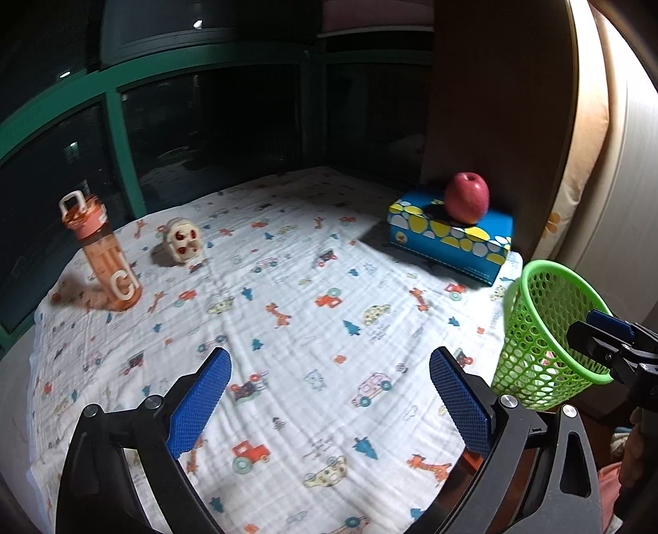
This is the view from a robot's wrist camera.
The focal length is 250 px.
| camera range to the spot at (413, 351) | 30.3 cm. |
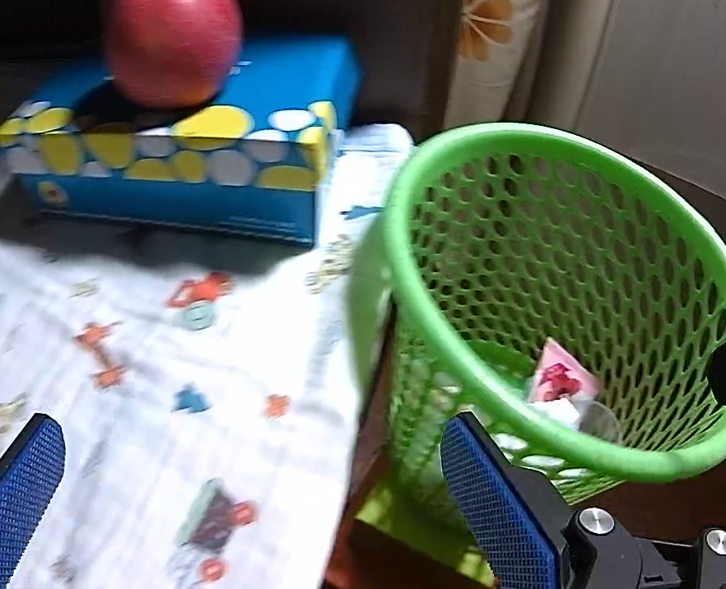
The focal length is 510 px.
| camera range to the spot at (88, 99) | 28.3 cm. |
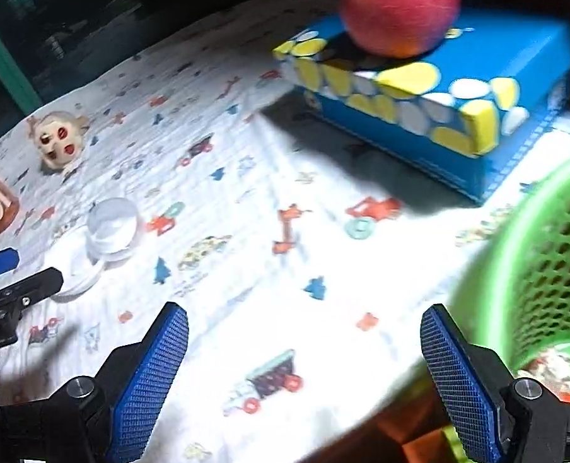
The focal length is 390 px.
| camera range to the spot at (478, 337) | 14.9 cm. |
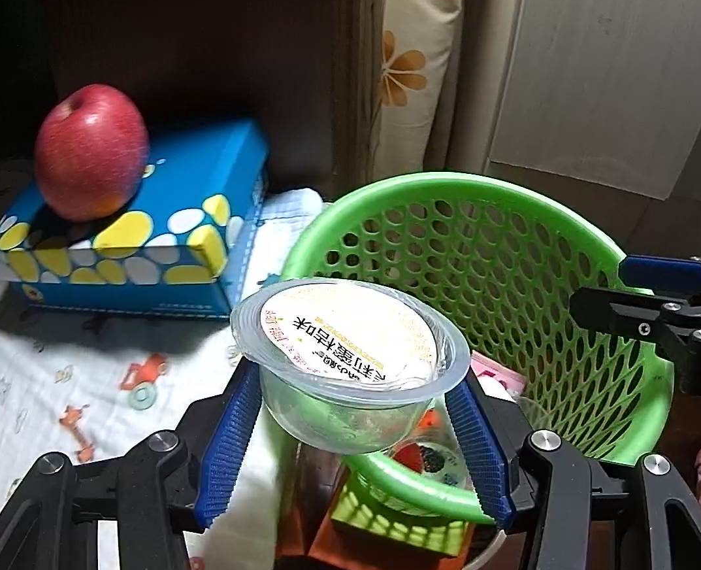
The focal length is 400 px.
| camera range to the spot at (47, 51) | 26.2 cm. |
